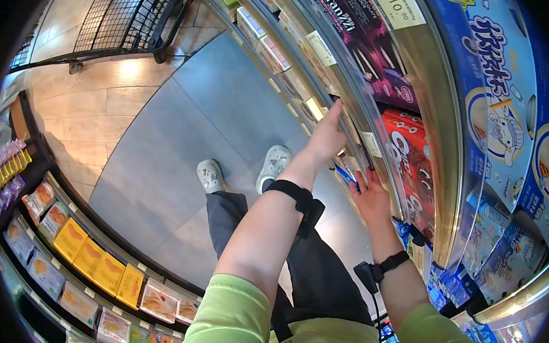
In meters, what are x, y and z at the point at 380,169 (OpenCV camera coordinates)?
(0.246, -0.006, 0.408)

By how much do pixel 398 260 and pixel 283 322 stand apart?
0.271 meters

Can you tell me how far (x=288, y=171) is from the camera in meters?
0.293

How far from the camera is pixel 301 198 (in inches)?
10.68

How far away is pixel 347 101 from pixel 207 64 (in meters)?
0.713

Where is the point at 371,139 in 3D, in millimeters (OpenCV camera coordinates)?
(191, -64, 347)

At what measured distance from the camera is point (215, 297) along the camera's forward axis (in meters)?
0.169

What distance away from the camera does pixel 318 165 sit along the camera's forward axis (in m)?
0.311

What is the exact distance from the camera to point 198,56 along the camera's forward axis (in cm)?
73.3

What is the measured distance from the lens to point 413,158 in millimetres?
249

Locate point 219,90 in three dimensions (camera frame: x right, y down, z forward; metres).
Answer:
(-0.255, -0.373, 0.819)

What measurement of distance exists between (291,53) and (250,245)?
45.1 cm

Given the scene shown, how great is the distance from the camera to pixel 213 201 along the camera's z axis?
2.649 ft

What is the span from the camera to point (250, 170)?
3.303 ft

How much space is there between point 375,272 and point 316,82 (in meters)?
0.451

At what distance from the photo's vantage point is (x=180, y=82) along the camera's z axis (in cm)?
77.0
